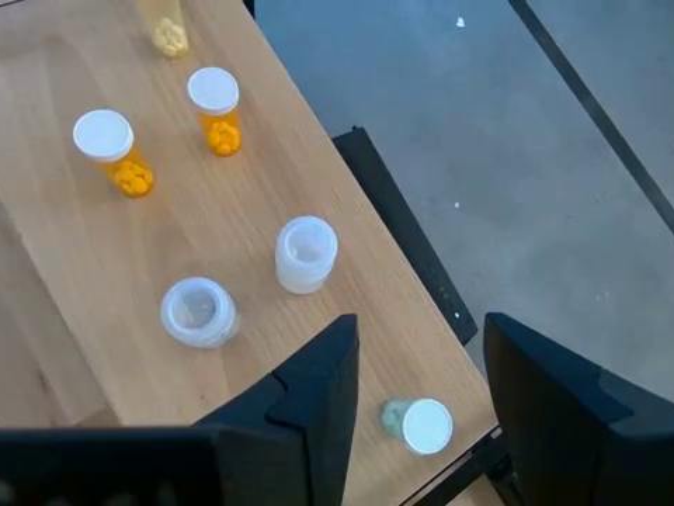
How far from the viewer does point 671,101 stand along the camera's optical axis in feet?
5.60

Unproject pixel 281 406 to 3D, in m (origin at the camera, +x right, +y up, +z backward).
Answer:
(-0.007, -0.021, -0.064)

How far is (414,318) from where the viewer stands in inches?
11.87

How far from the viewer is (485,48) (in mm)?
1628

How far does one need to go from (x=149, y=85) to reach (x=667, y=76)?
2156 mm

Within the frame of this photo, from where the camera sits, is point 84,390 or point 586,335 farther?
point 586,335

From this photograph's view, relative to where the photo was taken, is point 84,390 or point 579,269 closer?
point 84,390

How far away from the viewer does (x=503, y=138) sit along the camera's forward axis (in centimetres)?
153.6

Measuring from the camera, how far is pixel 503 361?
3.49 inches

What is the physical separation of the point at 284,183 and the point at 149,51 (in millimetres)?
133

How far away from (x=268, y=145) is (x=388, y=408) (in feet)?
0.63

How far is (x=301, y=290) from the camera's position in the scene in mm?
288

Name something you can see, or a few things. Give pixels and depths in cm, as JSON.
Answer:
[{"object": "greenish bottle", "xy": [417, 423], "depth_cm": 22.4}]

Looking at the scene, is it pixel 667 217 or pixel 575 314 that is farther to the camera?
pixel 667 217

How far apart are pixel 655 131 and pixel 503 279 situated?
95.1cm

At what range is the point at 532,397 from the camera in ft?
0.25

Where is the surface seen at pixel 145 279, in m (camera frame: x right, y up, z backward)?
(-0.115, -0.016, -0.287)

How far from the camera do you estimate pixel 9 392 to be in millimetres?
396
